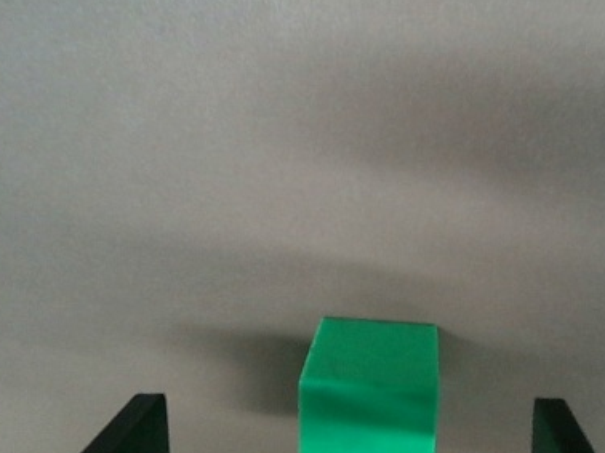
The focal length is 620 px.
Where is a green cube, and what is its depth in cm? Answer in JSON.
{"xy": [370, 407], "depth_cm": 14.9}
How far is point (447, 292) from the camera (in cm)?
17.6
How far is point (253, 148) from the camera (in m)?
0.17
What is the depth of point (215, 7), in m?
0.16
